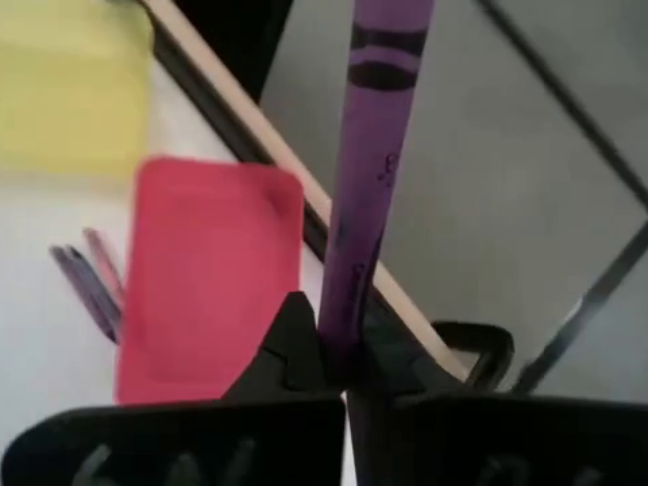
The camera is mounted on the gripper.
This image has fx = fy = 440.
From the lens, the surface at (609, 320) is about 1.42 meters away.
Comparing the surface at (471, 334) and the surface at (536, 292), the smaller distance from the camera belongs to the surface at (471, 334).
Between the surface at (29, 191) and the surface at (497, 87), the one that lies farther from the camera is the surface at (497, 87).
